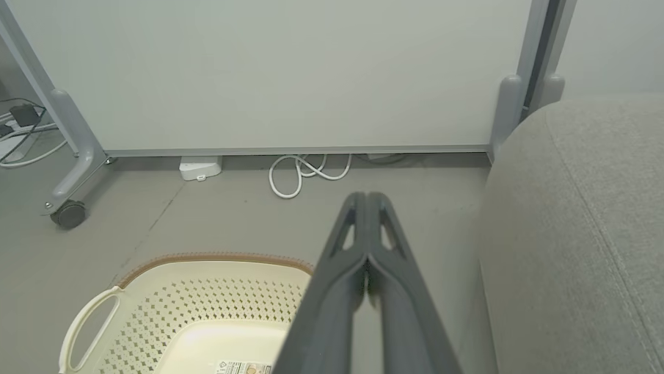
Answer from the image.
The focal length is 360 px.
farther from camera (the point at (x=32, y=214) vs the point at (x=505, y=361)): point at (x=32, y=214)
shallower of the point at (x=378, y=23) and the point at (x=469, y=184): point at (x=378, y=23)
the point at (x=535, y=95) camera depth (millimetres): 669
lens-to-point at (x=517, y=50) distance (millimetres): 614
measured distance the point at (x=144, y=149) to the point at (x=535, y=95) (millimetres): 886
